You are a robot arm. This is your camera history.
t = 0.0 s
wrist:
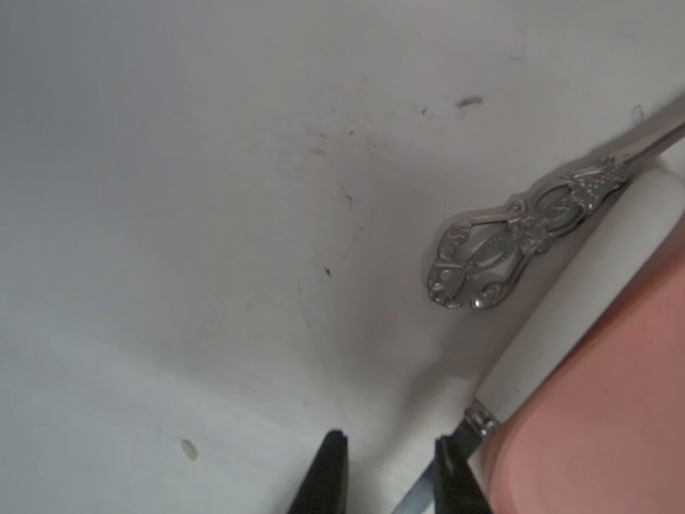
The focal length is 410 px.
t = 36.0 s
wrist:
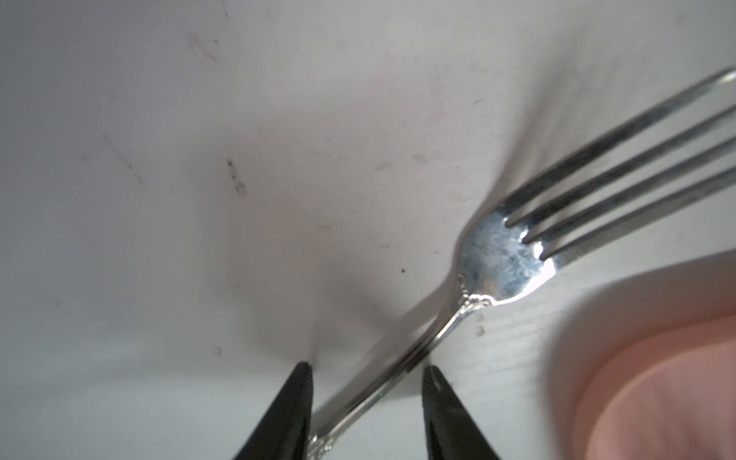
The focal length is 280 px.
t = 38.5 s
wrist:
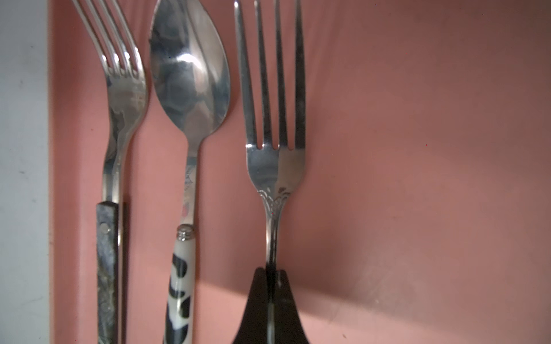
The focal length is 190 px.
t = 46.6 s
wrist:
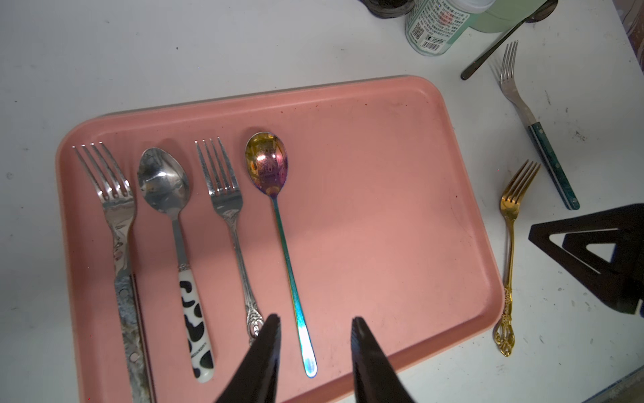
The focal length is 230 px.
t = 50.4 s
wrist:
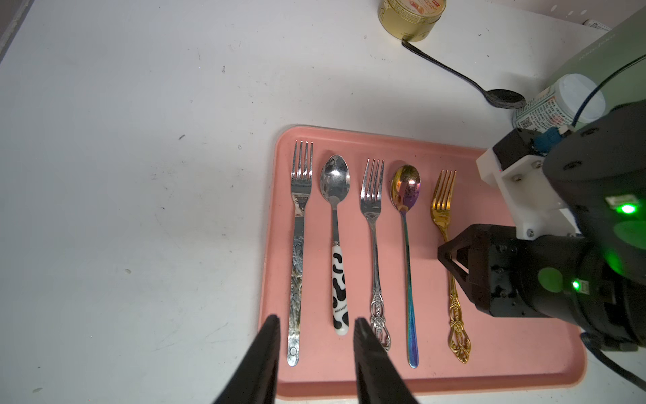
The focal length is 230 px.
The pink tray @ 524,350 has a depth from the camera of 0.266 m.
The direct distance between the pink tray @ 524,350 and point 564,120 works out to 0.284 m.
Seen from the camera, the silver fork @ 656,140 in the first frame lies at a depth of 0.109 m.
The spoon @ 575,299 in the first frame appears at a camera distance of 0.113 m.
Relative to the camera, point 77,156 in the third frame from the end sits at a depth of 0.110 m.
